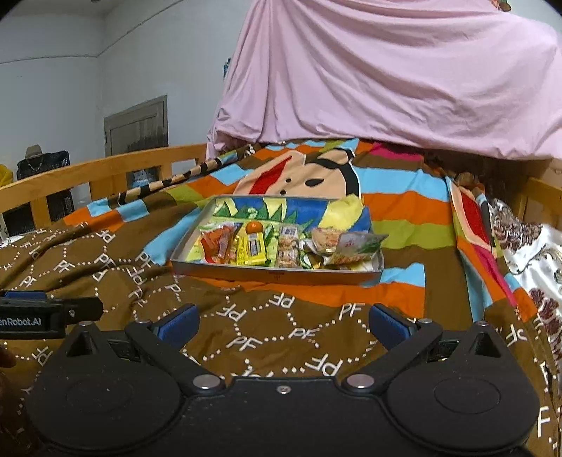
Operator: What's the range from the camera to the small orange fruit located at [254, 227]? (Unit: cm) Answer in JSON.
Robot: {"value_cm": 49.4}
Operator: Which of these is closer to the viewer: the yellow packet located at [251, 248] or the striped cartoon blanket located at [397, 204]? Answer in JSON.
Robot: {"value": "yellow packet"}
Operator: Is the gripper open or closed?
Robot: It is open.
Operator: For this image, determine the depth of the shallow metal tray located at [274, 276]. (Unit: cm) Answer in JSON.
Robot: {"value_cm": 40.1}
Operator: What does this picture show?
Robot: A robot gripper's black fingers are in front of a tray of packets and a small orange fruit, on a surface covered with a colourful patterned cloth.
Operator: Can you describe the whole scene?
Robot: A tray holding several packets and a round orange fruit sits on a brown cloth with white patterns and bright stripes of orange, blue and green. Two black gripper fingers reach in from the bottom of the view. Behind the tray are wooden rails, a large pale pink cloth and a plain light wall.
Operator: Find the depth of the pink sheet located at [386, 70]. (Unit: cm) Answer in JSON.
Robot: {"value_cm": 62.6}
